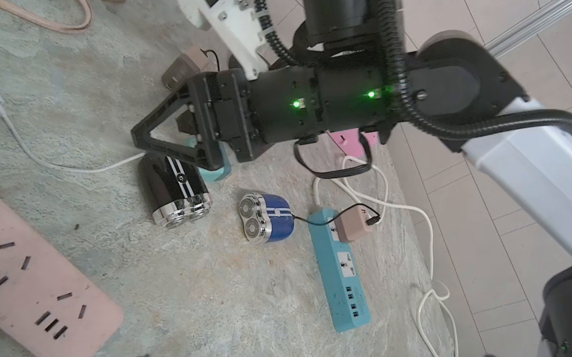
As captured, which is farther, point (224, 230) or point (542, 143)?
point (224, 230)

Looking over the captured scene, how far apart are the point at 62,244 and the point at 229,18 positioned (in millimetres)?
195

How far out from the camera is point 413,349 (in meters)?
0.550

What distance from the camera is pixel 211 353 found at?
0.296 meters

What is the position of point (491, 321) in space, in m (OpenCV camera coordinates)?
(0.465, 0.302, 0.719)

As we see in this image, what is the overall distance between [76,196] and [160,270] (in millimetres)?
83

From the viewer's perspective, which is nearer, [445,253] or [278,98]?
[278,98]

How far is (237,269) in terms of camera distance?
1.154ft

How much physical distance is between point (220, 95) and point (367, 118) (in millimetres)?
117

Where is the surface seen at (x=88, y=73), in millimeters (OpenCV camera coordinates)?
(-175, -88, 318)

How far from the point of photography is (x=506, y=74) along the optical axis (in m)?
0.224

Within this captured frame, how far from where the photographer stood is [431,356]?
1.911 feet

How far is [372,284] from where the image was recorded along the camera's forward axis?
53.7 centimetres

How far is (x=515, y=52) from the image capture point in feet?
2.704

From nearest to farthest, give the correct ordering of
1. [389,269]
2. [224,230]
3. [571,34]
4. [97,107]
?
1. [97,107]
2. [224,230]
3. [389,269]
4. [571,34]

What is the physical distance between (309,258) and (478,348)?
21.83 inches

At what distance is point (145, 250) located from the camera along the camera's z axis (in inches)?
11.47

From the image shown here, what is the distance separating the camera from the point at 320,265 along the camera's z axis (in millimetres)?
453

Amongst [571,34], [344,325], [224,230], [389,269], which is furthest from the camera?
[571,34]

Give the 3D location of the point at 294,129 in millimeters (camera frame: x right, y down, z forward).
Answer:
(8, -37, 279)

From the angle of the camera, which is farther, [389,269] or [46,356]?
[389,269]

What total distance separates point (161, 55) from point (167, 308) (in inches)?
10.09

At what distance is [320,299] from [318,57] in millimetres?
285
